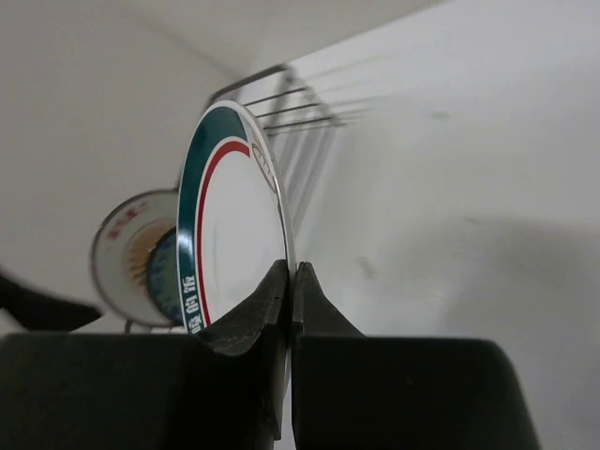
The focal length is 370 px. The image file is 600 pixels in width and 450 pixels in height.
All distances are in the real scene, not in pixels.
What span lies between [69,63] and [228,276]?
687mm

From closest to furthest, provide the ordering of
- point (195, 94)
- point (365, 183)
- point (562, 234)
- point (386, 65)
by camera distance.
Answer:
1. point (562, 234)
2. point (365, 183)
3. point (386, 65)
4. point (195, 94)

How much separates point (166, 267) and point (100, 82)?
1.427ft

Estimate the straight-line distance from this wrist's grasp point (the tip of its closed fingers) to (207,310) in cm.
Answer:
12.5

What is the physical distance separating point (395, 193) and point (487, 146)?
0.311ft

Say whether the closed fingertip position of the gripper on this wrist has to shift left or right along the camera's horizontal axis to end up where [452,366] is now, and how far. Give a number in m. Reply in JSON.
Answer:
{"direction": "right", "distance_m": 0.018}

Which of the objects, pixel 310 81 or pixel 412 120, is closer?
pixel 412 120

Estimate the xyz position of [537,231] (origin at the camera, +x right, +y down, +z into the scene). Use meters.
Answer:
(0.157, 0.006, 0.249)

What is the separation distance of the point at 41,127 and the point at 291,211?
0.521m

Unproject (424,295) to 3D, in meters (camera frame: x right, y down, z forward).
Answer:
(0.096, 0.060, 0.303)

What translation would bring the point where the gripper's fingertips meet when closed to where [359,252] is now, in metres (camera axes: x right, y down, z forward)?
(0.058, 0.012, 0.227)

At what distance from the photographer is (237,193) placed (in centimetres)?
20.8

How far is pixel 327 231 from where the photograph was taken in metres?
0.427

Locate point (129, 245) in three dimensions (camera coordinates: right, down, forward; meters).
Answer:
(-0.247, 0.031, 0.507)

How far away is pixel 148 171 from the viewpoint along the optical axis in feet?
2.564

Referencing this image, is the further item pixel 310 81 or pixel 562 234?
pixel 310 81

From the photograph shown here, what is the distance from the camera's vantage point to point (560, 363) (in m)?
0.217

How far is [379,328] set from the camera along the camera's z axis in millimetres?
329

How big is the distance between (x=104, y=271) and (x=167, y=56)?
19.95 inches

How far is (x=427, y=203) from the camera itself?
1.077 feet

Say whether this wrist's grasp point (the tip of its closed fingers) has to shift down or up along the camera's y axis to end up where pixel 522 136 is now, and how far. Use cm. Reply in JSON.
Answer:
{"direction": "up", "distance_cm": 8.4}

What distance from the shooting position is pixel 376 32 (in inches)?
18.46

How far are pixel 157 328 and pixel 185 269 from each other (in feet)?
0.990

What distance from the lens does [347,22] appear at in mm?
498

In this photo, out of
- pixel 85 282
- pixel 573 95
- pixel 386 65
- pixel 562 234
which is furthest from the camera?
pixel 85 282

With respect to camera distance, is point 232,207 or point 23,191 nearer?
point 232,207

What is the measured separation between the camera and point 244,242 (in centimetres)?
21.0
